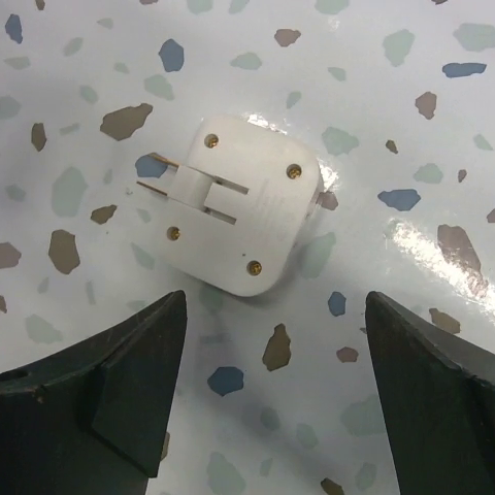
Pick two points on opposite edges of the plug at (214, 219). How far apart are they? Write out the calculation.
Actual size ≈ 6.4 cm
Edge pixels: (188, 274), (260, 126)
Size in the image = √((260 - 188)² + (274 - 126)²) = 165 px
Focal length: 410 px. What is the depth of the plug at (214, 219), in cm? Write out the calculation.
Distance = focal length · actual size / size in the image = 410 · 6.4 / 165 = 15.9 cm
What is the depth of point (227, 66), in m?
0.178
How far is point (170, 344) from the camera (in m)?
0.129
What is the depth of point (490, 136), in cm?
15.8
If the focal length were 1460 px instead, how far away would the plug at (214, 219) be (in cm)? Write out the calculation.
Distance = focal length · actual size / size in the image = 1460 · 6.4 / 165 = 56.6 cm
